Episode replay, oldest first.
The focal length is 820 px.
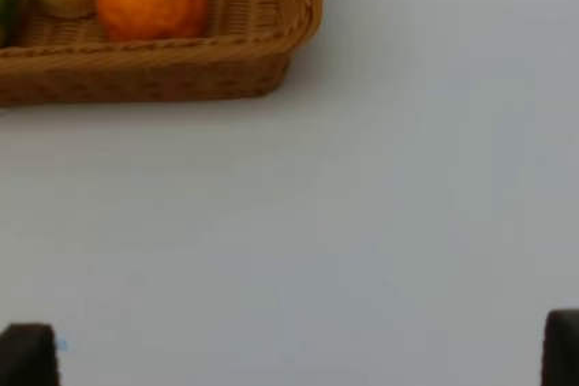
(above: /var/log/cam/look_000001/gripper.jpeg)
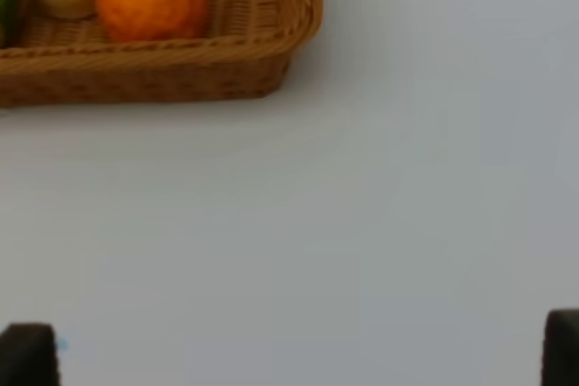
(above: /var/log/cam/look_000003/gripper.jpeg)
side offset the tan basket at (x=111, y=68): 10.0 cm left
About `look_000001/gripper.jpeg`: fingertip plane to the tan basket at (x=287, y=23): 43.6 cm
